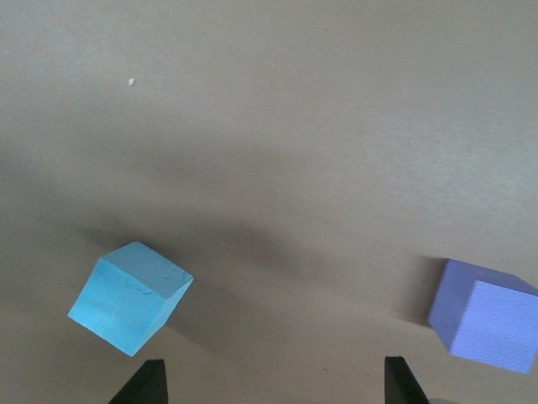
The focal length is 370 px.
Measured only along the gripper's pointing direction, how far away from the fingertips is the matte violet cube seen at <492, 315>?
9.7 cm
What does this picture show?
A light blue cube and a violet cube rest on a plain grey-brown surface, with the dark tips of a gripper at the bottom edge.
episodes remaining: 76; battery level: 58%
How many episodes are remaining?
76 episodes
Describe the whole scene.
Two cubes sit on a plain grey-brown surface, a light blue one on the left and a violet one at the right edge. Two dark gripper fingertips poke in from the bottom, and soft shadows fall across the surface. A tiny pale speck lies on the surface toward the upper left.
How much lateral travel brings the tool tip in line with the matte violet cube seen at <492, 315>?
14.8 cm to the right
